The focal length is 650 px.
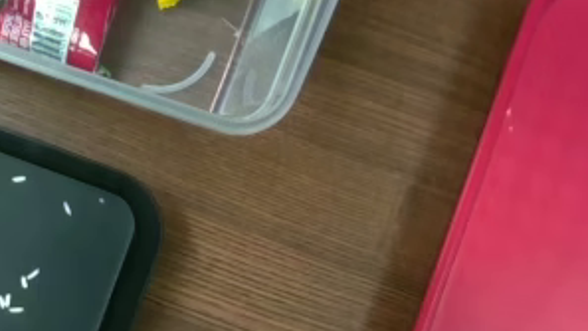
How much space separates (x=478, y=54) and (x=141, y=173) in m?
0.178

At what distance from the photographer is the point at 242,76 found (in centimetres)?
29.7

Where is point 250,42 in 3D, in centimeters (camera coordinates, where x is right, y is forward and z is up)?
(-2.1, 30.2, 5.7)

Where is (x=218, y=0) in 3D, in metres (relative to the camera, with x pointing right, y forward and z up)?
(-0.036, 0.305, 0.077)

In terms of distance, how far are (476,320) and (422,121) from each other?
102mm

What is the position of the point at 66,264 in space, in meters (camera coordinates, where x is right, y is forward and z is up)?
(-0.104, 0.280, -0.045)

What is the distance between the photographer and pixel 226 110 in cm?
30.3

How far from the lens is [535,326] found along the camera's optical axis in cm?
34.6

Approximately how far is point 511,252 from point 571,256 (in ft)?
0.108

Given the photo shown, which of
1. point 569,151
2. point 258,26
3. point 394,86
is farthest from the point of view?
point 569,151

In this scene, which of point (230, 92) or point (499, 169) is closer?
point (230, 92)

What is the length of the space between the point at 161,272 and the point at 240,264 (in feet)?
0.125

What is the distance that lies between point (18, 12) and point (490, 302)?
0.861ft

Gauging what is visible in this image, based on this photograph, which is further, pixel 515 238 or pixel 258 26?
pixel 515 238

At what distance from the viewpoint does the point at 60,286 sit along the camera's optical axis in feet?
0.916

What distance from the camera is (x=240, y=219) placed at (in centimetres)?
30.7

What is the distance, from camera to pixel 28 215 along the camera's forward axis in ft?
0.905

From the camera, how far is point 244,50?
0.995 feet

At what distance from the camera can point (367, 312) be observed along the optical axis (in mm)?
323

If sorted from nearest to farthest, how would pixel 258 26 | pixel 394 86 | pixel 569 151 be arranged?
pixel 258 26, pixel 394 86, pixel 569 151

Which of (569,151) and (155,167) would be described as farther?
(569,151)

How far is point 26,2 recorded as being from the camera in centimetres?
25.5

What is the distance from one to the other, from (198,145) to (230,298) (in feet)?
0.244
